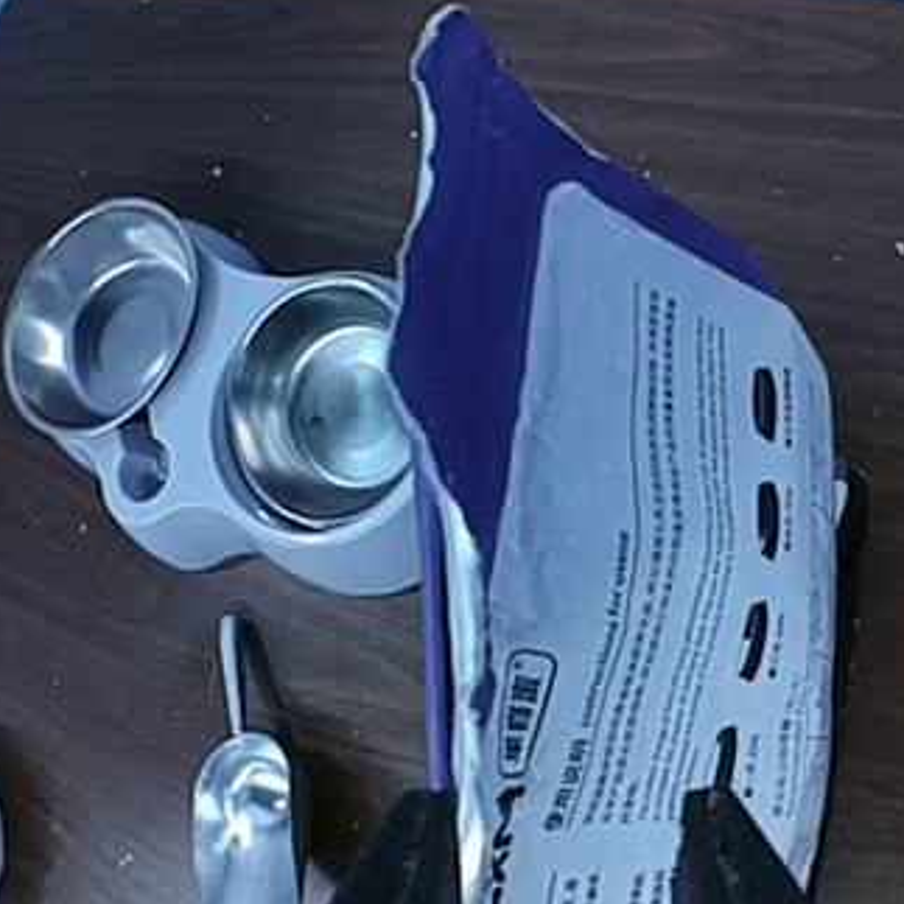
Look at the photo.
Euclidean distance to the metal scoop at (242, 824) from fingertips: 35.7 cm
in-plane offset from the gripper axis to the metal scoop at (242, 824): left by 14.2 cm; down by 26.9 cm
